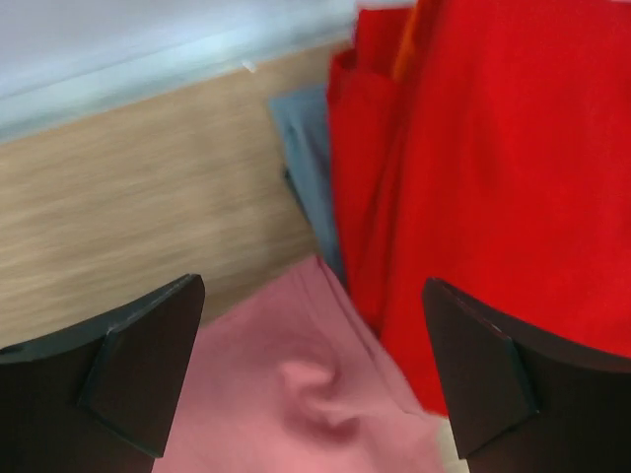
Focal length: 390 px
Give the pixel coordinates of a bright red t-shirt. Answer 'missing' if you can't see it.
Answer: (493, 177)
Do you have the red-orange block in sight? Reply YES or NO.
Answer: NO
